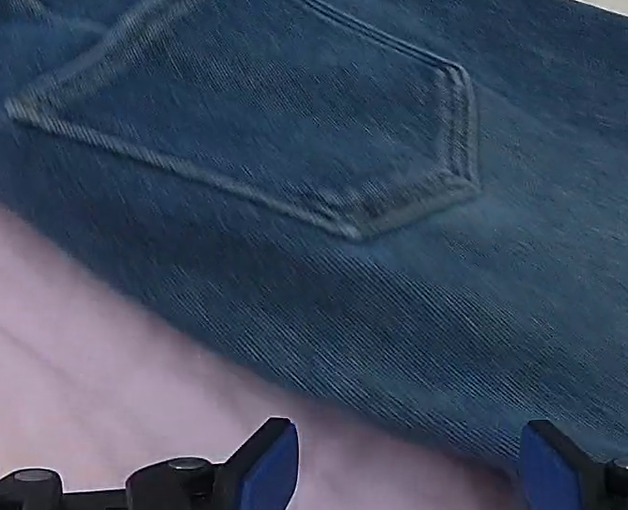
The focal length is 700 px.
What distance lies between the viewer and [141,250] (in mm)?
196

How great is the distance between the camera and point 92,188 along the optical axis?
0.651 feet

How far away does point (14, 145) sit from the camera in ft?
0.67

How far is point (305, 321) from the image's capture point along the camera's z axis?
18.6 cm

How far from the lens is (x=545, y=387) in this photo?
0.17 m

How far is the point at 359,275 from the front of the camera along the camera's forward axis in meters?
0.18

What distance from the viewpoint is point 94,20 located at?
0.23m
